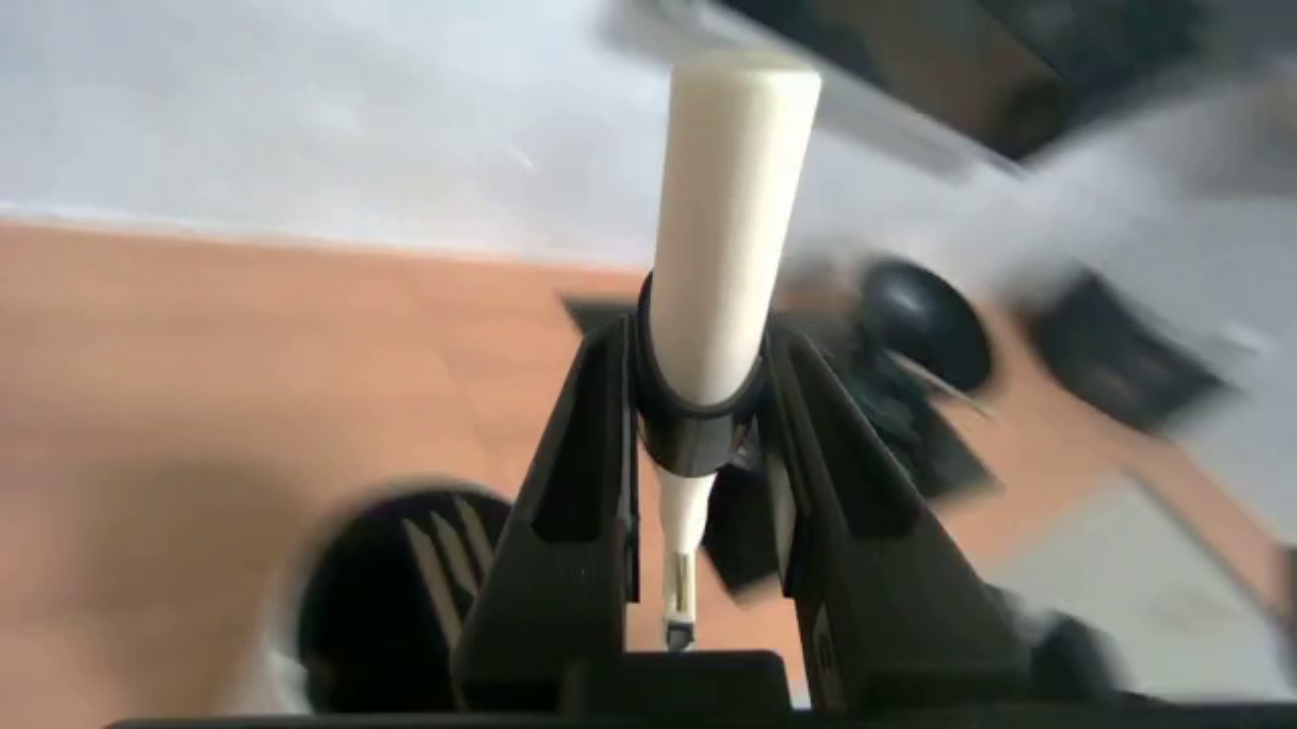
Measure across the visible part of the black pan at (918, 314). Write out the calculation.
Real span ≈ 24.1 cm
Edges: (859, 279), (991, 358)
Apparent span = √((991 − 859)² + (358 − 279)²) = 154 px
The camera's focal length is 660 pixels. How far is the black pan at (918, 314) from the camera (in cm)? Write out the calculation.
Depth = focal length × real span / apparent span = 660 × 24.1 / 154 = 103.3 cm
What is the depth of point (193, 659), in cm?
37.5
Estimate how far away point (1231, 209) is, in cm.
143.2
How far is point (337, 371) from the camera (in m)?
0.547
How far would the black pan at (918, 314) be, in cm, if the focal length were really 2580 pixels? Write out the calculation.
Depth = focal length × real span / apparent span = 2580 × 24.1 / 154 = 403.8 cm
